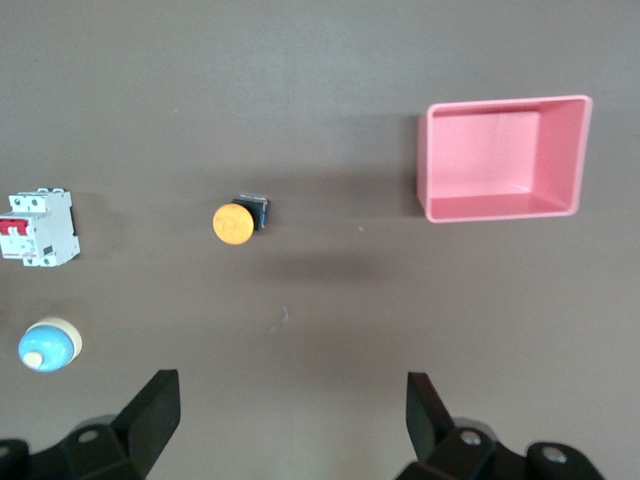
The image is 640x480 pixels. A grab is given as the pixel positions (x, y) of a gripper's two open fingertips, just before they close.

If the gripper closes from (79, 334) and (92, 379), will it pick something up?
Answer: No

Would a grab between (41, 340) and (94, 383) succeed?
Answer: No

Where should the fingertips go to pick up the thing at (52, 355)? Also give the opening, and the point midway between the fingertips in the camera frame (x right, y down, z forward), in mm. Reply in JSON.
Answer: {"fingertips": [[28, 318], [79, 364]], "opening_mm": 83, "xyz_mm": [-335, 125, 478]}

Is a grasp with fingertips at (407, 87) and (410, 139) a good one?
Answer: No

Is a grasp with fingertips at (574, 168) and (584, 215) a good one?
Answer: No

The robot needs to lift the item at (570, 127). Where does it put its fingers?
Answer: [[473, 232], [485, 185]]

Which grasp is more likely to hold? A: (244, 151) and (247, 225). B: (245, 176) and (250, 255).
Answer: B

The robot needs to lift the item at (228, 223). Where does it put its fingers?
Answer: [[216, 197], [262, 236]]

